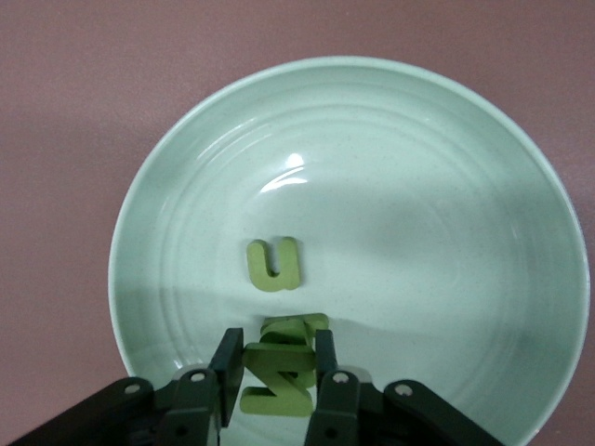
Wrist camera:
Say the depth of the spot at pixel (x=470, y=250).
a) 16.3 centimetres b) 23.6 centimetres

a

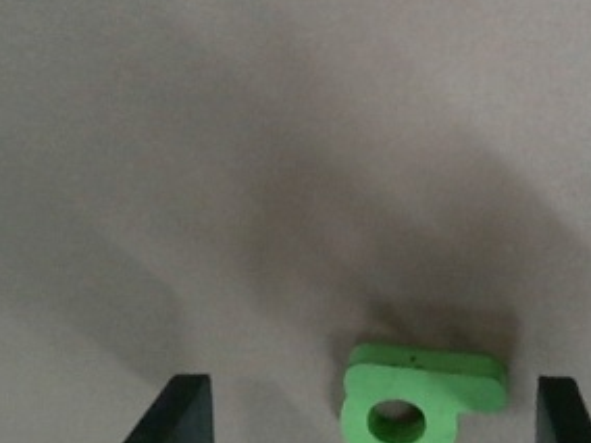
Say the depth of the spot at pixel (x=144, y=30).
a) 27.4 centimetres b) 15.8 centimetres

b

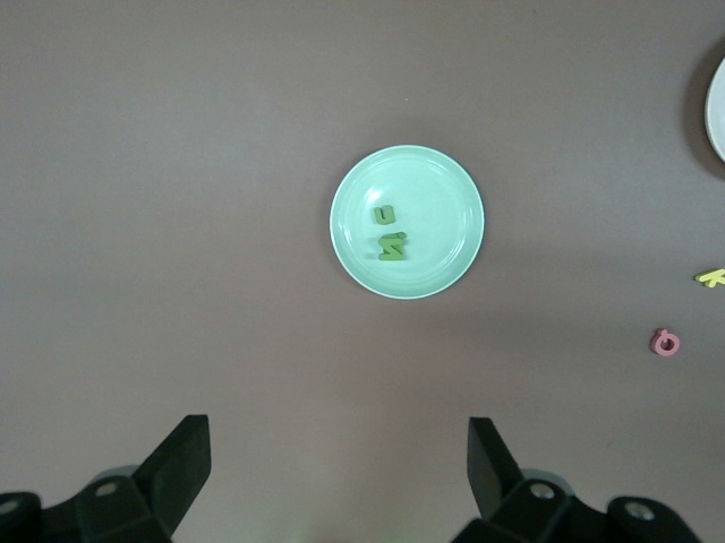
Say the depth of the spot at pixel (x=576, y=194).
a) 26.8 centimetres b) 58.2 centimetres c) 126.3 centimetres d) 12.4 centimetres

b

